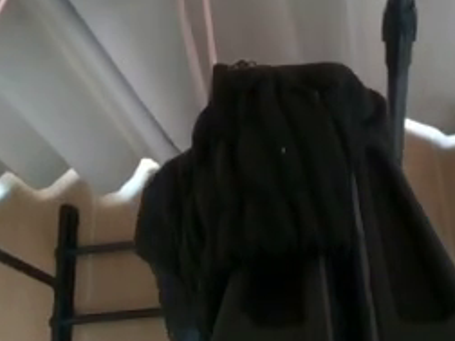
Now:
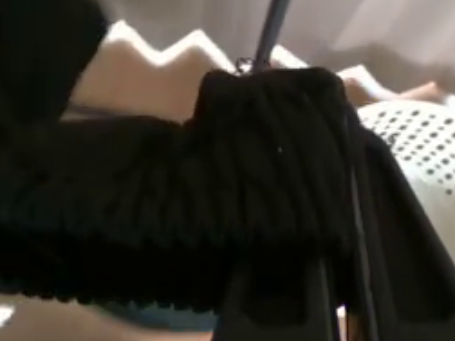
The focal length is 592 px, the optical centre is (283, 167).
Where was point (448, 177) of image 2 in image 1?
out of view
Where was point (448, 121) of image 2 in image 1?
out of view
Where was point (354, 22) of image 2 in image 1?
out of view
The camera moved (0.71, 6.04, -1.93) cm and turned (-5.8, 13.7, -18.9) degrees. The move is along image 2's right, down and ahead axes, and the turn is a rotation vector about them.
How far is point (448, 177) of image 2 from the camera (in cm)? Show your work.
In image 1: out of view, so can't triangulate
Depth by eye ~ 133.5 cm
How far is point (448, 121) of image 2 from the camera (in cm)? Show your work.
In image 1: out of view, so can't triangulate
Depth by eye ~ 119.1 cm
